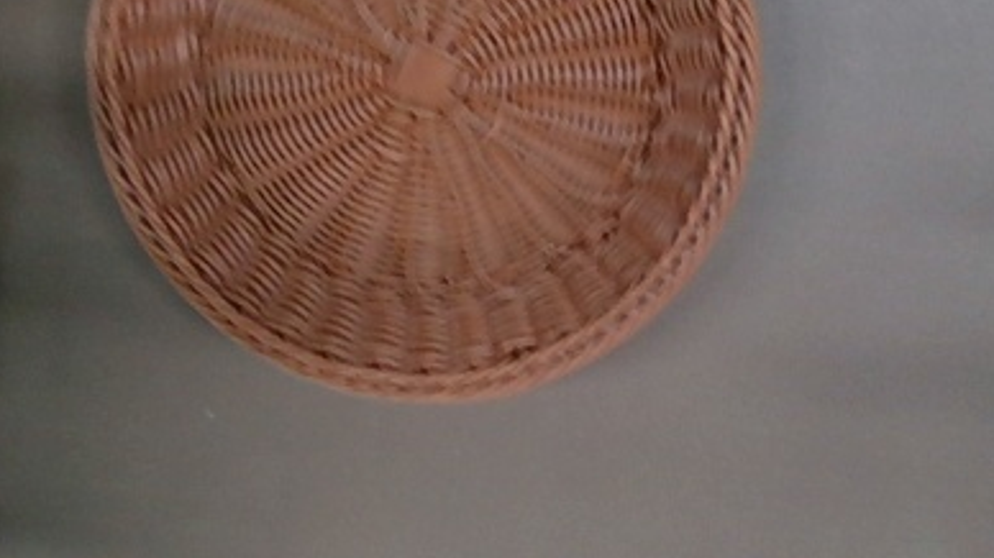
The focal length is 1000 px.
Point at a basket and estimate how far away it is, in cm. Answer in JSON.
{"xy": [421, 19], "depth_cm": 46.7}
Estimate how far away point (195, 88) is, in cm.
47.6
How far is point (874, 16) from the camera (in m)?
0.474
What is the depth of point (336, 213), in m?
0.490
